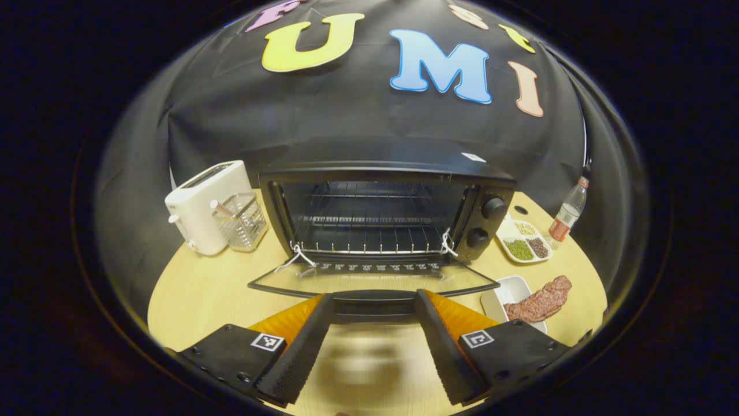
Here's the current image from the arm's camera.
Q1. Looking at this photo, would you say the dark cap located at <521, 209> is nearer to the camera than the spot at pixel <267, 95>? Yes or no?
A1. No

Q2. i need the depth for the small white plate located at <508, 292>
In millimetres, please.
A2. The small white plate located at <508, 292> sits about 222 mm away.

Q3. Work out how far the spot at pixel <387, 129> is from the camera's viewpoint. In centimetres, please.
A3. It's about 47.6 cm away.

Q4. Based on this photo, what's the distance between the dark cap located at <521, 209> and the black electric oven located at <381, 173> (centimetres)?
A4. approx 58.4 cm

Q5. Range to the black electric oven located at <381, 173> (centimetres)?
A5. Roughly 18.6 cm from the viewpoint.

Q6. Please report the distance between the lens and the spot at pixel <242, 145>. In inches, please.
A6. Approximately 18.7 in.

